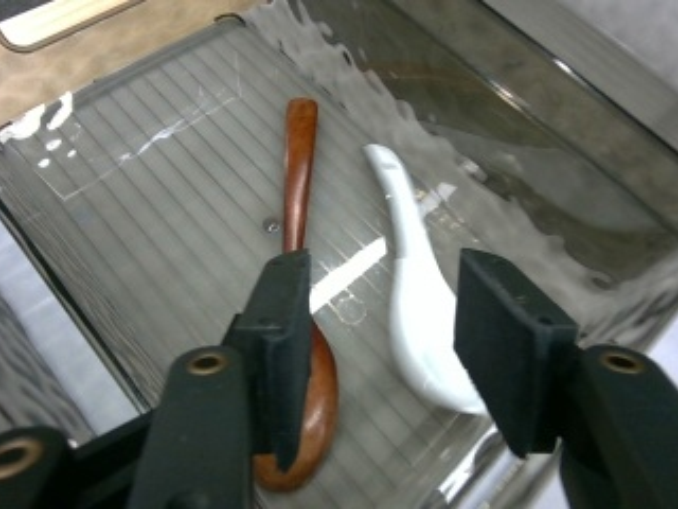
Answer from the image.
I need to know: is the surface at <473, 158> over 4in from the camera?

Yes.

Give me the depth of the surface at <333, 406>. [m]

From the lens, the surface at <333, 406> is about 0.18m away.

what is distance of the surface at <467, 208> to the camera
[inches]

The z-distance from the camera to the surface at <467, 208> is 9in.

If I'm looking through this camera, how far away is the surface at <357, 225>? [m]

In this image, the depth of the surface at <357, 225> is roughly 0.22m.

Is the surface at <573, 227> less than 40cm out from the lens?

Yes.

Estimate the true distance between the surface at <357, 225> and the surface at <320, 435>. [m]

The real-world distance between the surface at <357, 225> and the surface at <320, 435> is approximately 0.10m.

